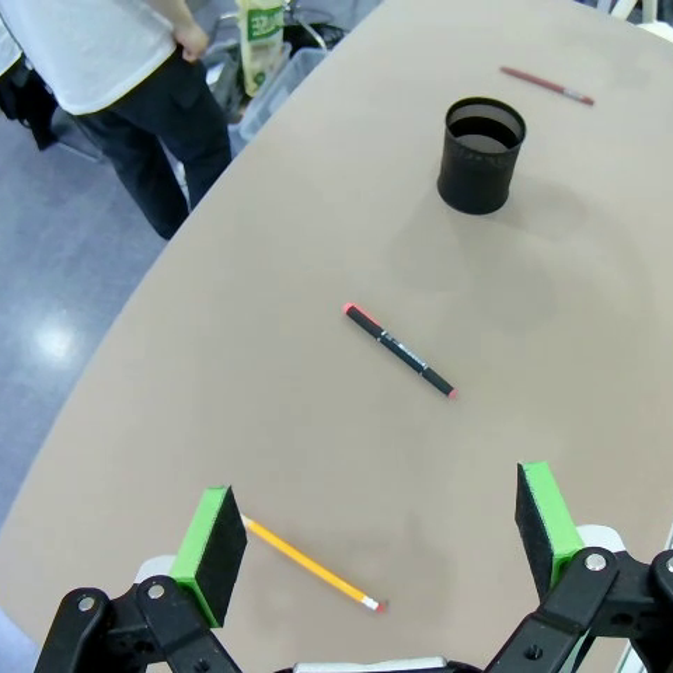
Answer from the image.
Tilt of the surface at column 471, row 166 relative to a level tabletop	89 degrees
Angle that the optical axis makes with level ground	66 degrees
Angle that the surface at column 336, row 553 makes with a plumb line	90 degrees
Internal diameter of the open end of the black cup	3in
